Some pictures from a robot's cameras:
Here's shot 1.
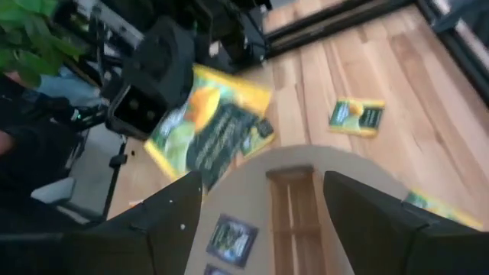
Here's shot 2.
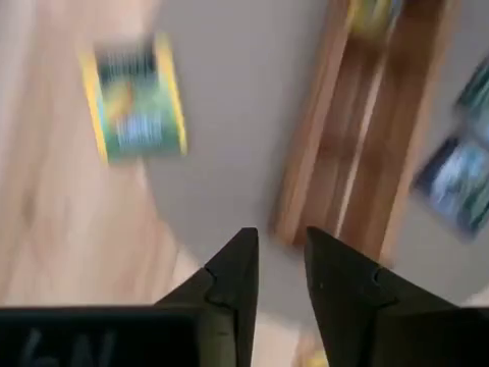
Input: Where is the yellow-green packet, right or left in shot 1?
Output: Right.
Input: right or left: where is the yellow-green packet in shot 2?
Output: Left.
